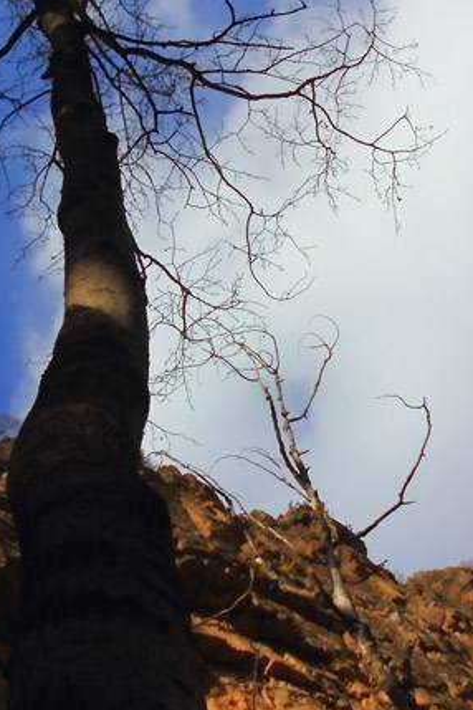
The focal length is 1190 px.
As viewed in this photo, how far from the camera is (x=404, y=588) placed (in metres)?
15.8

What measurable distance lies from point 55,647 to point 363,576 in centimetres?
1328

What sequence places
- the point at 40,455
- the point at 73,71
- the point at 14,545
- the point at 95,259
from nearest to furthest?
the point at 40,455
the point at 95,259
the point at 73,71
the point at 14,545

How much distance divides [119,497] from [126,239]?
1.59m

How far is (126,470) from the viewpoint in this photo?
2462 millimetres

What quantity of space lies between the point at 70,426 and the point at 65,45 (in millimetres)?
2831

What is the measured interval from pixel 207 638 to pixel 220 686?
0.53 metres

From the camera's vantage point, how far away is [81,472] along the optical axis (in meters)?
2.40

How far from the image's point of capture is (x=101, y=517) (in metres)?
2.24

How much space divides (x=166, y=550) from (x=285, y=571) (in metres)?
10.6

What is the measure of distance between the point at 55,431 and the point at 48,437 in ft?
0.08

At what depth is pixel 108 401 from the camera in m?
2.75

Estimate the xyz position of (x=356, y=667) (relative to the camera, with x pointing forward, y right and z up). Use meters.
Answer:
(11.90, 1.20, -3.11)

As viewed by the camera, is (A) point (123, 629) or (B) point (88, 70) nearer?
(A) point (123, 629)

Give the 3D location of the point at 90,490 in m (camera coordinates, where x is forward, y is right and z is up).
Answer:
(2.33, -0.28, -0.26)

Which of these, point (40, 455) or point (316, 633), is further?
point (316, 633)

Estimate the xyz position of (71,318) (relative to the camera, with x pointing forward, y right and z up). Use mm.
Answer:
(3210, -442, 98)

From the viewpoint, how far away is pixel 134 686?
1.83m

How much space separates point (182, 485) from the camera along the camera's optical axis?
1358 centimetres

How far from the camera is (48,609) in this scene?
202 cm

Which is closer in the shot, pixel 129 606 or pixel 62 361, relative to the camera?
pixel 129 606

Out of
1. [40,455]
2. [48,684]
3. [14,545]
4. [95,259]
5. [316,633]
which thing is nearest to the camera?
[48,684]

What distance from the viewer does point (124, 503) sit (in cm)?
232
